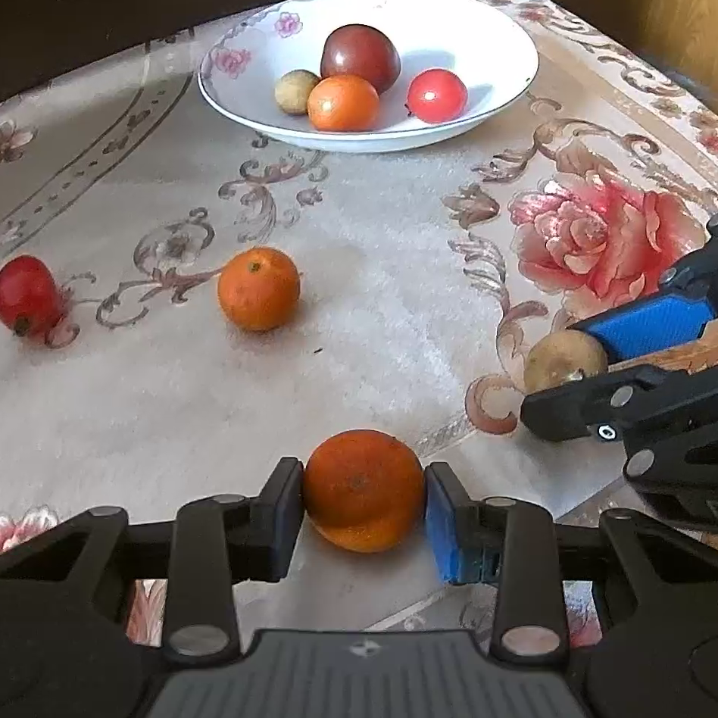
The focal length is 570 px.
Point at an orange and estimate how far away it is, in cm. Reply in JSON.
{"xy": [365, 487], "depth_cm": 13.9}
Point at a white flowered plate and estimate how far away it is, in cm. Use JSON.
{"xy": [436, 29], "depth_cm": 32.1}
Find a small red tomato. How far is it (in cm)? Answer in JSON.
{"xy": [28, 303], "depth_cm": 20.2}
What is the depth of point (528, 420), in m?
0.172
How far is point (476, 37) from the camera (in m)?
0.307
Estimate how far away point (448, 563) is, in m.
0.111
